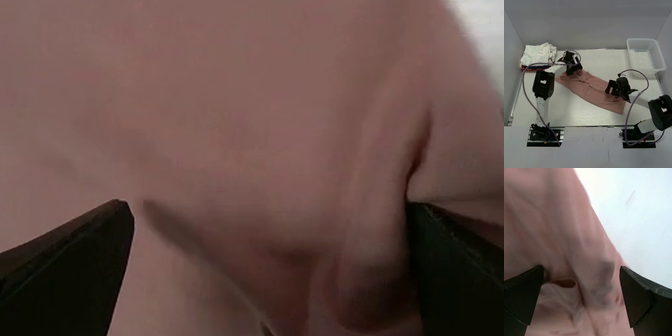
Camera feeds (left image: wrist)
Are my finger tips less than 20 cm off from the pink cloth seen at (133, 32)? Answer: Yes
